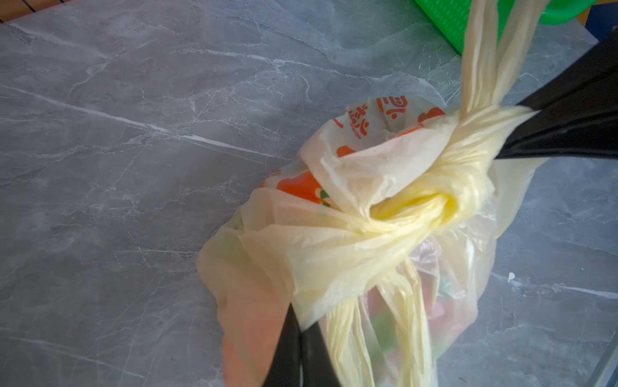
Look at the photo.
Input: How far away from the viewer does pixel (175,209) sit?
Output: Maybe 0.231 m.
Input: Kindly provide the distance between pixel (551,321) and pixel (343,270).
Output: That's roughly 0.349 m.
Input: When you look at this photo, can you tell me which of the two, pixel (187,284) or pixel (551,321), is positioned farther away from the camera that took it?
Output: Pixel (551,321) is the farther one.
